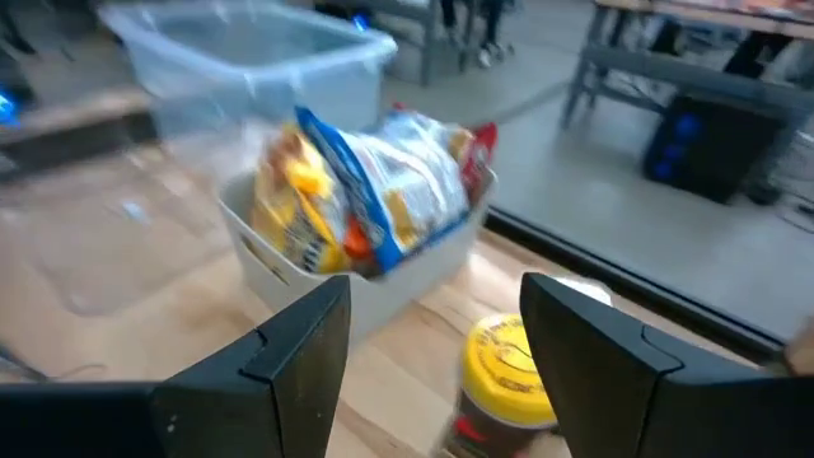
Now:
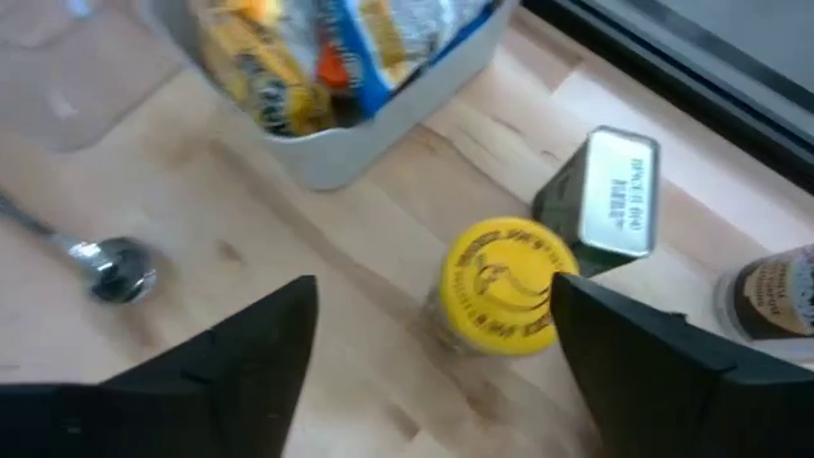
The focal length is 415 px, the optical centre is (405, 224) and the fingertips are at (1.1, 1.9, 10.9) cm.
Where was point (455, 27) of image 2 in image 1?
[446, 218]
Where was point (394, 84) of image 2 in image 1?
[404, 249]
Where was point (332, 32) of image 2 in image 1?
[359, 213]
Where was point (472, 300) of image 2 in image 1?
[494, 367]
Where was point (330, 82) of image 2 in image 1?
[352, 253]
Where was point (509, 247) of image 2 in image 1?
[514, 330]
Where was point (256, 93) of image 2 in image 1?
[297, 250]
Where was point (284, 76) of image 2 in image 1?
[325, 235]
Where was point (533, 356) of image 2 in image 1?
out of view
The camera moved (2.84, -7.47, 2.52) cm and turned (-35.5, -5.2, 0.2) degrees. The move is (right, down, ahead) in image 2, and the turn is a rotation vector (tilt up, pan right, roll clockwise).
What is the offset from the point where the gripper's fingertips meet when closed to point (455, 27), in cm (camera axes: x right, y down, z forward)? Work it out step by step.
In image 1: (446, 218)
Lens distortion: small
With the camera's turn undone = (446, 218) rotated by (35.5, 5.2, -0.2) degrees = (500, -84)
Disparity in y = -84 - 27 = -111 px
Pixels from centre = -84 - 224 = -308 px
Depth = (focal length · move down - pixels from centre · move ahead) / disparity = (415 · (-7.47) - (-308) · 2.52) / (-111) = (-3100.05 - (-776.16)) / (-111) = -2323.89 / (-111) = 20.9 cm
Right of the camera = (x - centre x) · depth / focal length = (455 - 405) · 20.9 / 415 = 2.5 cm
Down from the camera = (y - centre y) · depth / focal length = (27 - 224) · 20.9 / 415 = -9.9 cm
Offset = (right, down, depth) - fingertips = (2.5, -9.9, 20.9) - (1.1, 1.9, 10.9) = (1.4, -11.8, 10.0) cm
Between the fingers? no
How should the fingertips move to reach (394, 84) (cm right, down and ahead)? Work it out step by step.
In image 1: (404, 249)
Lens distortion: small
With the camera's turn undone = (404, 249) rotated by (35.5, 5.2, -0.2) degrees = (446, -37)
Disparity in y = -37 - 84 = -121 px
Pixels from centre = -37 - 224 = -261 px
Depth = (focal length · move down - pixels from centre · move ahead) / disparity = (415 · (-7.47) - (-261) · 2.52) / (-121) = (-3100.05 - (-657.72)) / (-121) = -2442.33 / (-121) = 20.2 cm
Right of the camera = (x - centre x) · depth / focal length = (394 - 405) · 20.2 / 415 = -0.5 cm
Down from the camera = (y - centre y) · depth / focal length = (84 - 224) · 20.2 / 415 = -6.8 cm
Offset = (right, down, depth) - fingertips = (-0.5, -6.8, 20.2) - (1.1, 1.9, 10.9) = (-1.6, -8.7, 9.3) cm
Between the fingers? no
